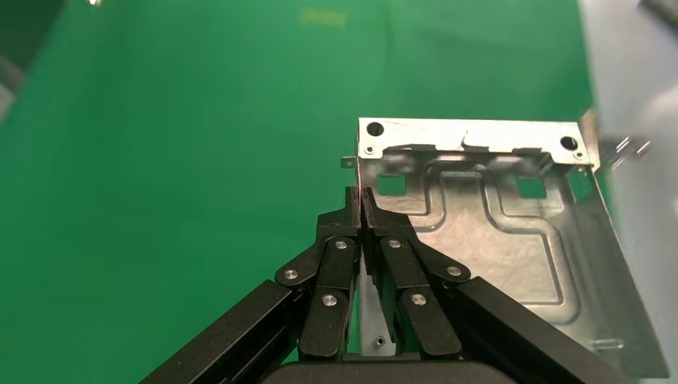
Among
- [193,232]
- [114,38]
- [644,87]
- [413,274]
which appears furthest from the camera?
[644,87]

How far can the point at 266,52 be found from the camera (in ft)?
1.157

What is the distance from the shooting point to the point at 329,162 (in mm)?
324

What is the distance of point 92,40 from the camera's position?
332 millimetres

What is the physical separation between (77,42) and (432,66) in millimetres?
353

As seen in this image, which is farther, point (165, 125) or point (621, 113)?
point (621, 113)

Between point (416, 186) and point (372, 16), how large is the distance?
28.6cm

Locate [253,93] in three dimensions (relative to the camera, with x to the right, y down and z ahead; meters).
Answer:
(-0.085, -0.099, 0.336)

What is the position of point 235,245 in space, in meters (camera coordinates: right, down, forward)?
(-0.088, 0.041, 0.290)

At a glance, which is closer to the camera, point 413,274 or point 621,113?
point 413,274

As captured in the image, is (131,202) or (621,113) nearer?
(131,202)

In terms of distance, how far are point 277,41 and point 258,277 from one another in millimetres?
238

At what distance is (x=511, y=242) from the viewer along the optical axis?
166mm

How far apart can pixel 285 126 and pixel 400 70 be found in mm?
138

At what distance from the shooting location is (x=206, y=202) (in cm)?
29.8

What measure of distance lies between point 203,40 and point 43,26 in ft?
0.479

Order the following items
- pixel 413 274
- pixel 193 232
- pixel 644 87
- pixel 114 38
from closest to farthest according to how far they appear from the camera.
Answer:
pixel 413 274 → pixel 193 232 → pixel 114 38 → pixel 644 87

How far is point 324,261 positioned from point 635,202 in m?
0.390

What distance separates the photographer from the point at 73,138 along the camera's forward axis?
0.986ft

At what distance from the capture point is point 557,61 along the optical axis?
39.6 cm

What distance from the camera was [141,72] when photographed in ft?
1.078

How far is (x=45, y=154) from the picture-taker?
0.293 metres

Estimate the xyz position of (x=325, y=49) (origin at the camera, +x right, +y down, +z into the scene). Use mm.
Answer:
(-17, -153, 362)
